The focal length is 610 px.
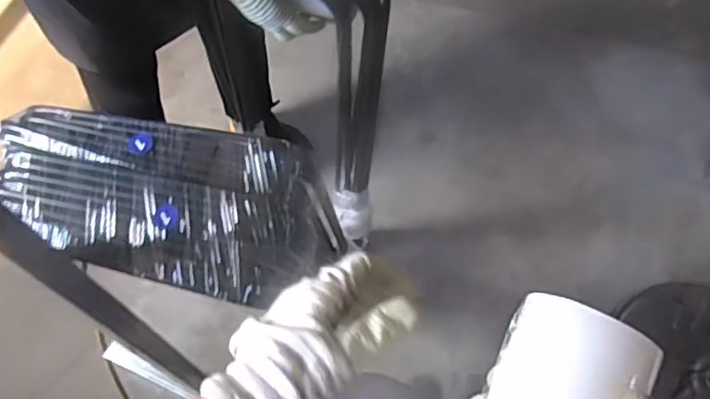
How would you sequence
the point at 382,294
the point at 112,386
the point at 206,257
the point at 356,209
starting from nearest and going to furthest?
the point at 382,294
the point at 206,257
the point at 356,209
the point at 112,386

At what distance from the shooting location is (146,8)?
100.0cm

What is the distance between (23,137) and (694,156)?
4.749 ft

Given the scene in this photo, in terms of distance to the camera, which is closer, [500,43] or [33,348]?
[33,348]

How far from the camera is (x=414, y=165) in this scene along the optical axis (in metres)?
1.515

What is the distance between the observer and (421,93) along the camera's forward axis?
67.14 inches

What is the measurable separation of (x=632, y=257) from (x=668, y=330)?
18.8 centimetres

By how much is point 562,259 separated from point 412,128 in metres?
0.470

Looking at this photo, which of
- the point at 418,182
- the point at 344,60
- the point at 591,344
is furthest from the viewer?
the point at 418,182

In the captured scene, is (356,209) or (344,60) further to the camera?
(356,209)

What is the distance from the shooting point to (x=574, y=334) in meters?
0.325

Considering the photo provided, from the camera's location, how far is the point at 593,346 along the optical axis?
0.322 m

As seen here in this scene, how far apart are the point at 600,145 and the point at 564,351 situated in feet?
4.428

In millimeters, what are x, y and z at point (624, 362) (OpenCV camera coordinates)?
(137, 81, 323)

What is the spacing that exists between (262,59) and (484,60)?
66.3 cm

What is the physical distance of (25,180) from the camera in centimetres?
61.2

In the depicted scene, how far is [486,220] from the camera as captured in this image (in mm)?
1503

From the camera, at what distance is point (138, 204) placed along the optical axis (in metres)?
0.593

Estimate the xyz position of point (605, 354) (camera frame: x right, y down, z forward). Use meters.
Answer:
(0.127, 0.077, 0.322)

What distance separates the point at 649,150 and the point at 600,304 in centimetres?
40.3

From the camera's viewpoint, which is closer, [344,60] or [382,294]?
[382,294]

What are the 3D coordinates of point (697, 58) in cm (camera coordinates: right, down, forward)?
(92.9, -38.6, 162.5)

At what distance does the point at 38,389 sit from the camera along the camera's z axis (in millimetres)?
1346
